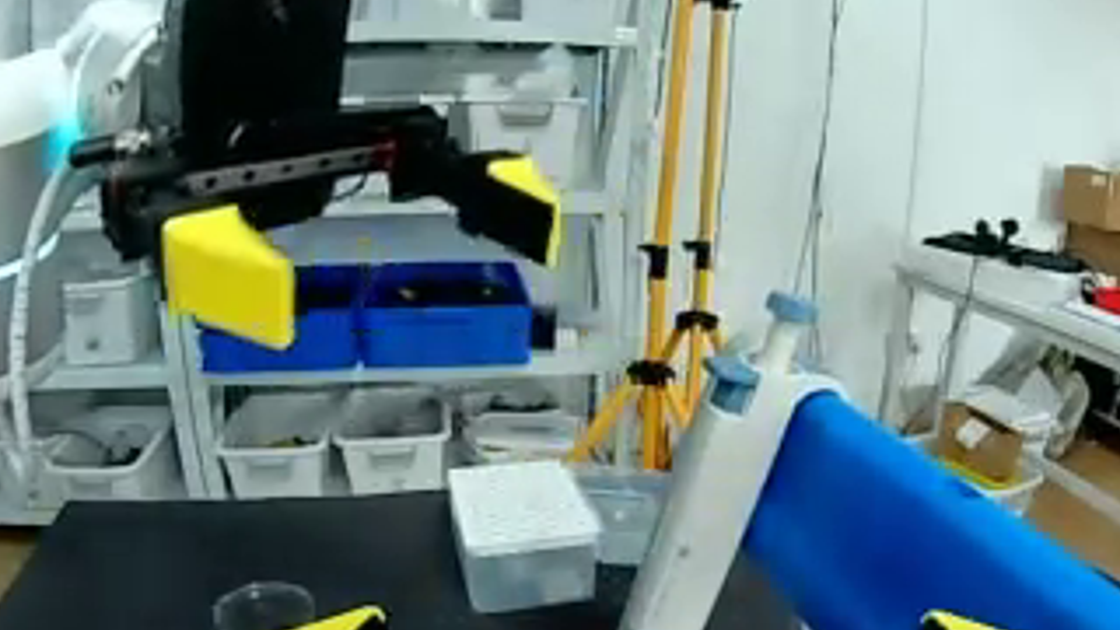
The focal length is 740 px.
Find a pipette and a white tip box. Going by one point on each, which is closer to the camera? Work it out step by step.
Pipette: at (698, 509), depth ≈ 26.2 cm
White tip box: at (523, 537), depth ≈ 53.3 cm
Depths: 26.2 < 53.3
Closer: pipette
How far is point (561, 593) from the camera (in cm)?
55.5
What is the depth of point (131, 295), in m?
1.55
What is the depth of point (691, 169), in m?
2.34
